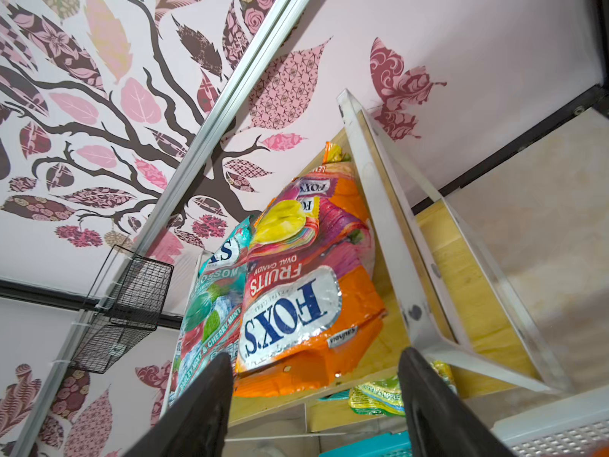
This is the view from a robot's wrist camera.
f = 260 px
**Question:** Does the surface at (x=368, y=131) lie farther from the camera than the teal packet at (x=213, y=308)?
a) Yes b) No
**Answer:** b)

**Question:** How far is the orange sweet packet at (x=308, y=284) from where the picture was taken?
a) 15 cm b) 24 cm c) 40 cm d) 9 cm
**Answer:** a)

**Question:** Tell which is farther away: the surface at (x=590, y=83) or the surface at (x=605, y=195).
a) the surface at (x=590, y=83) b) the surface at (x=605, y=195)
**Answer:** a)

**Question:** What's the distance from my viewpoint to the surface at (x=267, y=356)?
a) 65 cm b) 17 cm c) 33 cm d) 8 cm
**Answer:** b)

